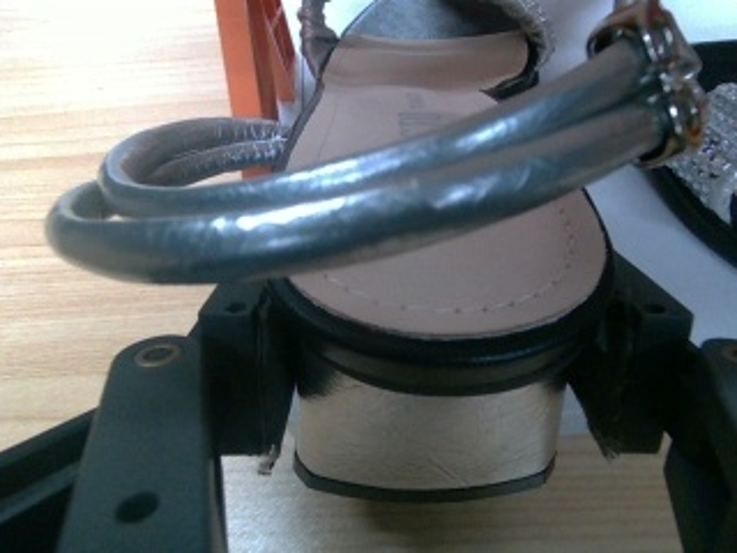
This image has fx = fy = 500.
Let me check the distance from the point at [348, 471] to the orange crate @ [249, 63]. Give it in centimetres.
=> Approx. 9.0 centimetres.
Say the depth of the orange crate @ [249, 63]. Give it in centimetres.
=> Approx. 11.5 centimetres.
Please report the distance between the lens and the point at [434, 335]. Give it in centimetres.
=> Approx. 7.1 centimetres.
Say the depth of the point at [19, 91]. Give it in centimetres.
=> Approx. 23.5 centimetres.
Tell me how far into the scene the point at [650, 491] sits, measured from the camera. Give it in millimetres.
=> Approx. 111 millimetres.
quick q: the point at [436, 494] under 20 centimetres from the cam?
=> Yes.
